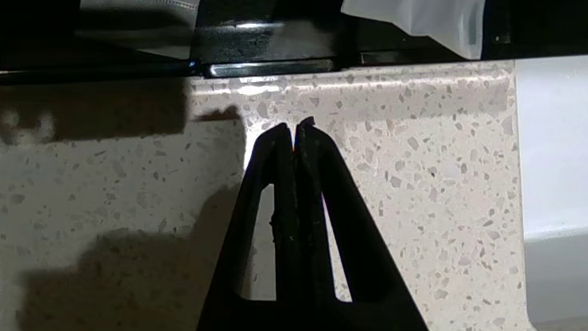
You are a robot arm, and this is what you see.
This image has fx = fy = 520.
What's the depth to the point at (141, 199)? 0.190 m
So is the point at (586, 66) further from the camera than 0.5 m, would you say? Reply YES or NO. NO
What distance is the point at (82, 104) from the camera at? 0.184 m
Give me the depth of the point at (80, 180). 0.185 m
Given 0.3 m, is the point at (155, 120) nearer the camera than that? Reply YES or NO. YES
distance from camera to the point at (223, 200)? 0.197 m
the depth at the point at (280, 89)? 0.200 m
